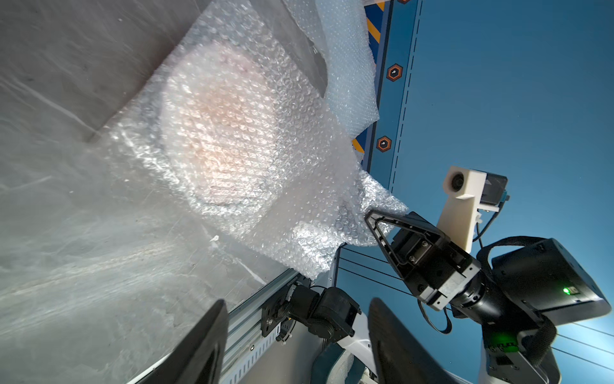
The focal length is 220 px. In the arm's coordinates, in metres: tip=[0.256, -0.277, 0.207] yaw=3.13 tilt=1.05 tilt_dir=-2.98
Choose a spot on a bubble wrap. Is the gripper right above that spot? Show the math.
Bubble wrap: at (231, 128)
Spot straight below the gripper: (109, 214)
Error right in the image ≈ 0.096 m
Error up in the image ≈ 0.063 m
Image right, in the arm's axes = (cos(yaw), sin(yaw)) = (cos(3.13), sin(3.13)) = (-1.000, 0.012)
Image up, in the arm's axes = (-sin(yaw), cos(yaw)) = (-0.012, -1.000)
Move = error right · image right + error up · image up = 0.096 · (-1.000, 0.012) + 0.063 · (-0.012, -1.000) = (-0.097, -0.062) m
Target = tip + move = (0.256, -0.277) + (-0.097, -0.062) = (0.159, -0.339) m
Length of the move = √((-0.097)² + (-0.062)²) = 0.115 m
Lined up (within 0.02 m)? 0.115 ≥ 0.02, so no
